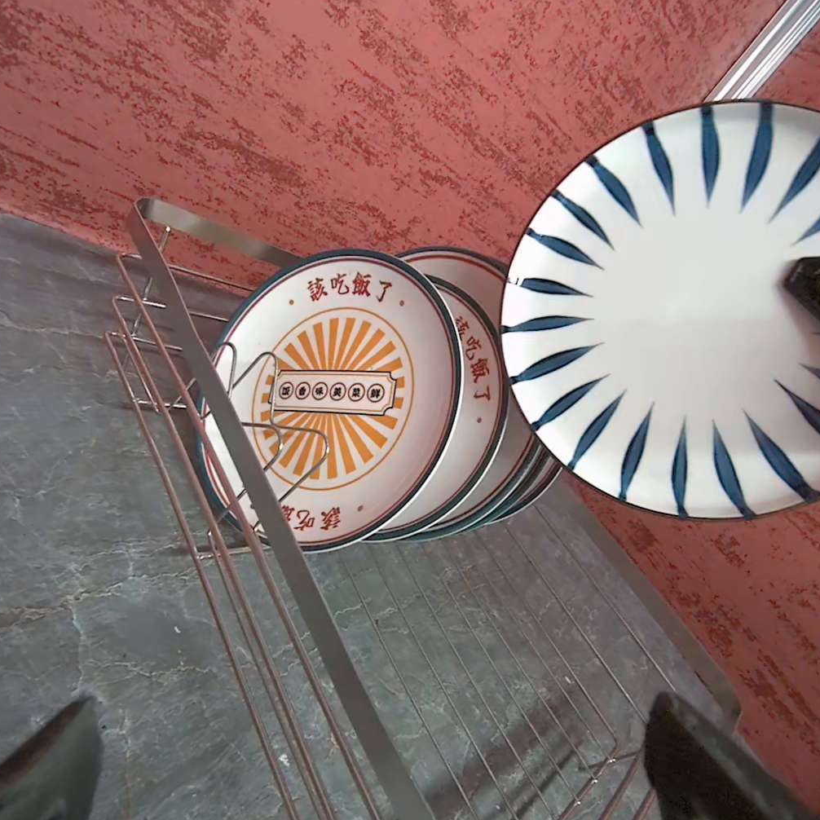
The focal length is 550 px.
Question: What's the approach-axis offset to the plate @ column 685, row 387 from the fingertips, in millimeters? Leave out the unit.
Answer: 201

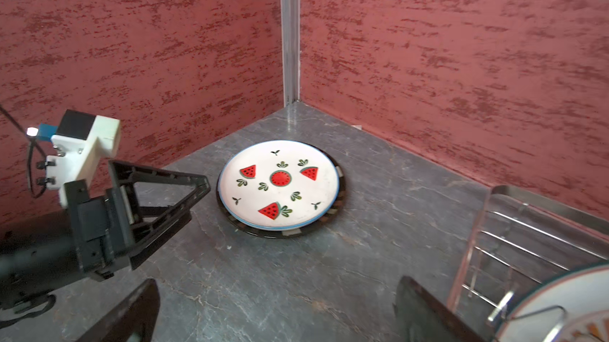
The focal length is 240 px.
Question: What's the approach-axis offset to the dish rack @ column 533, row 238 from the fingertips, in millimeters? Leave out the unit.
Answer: 190

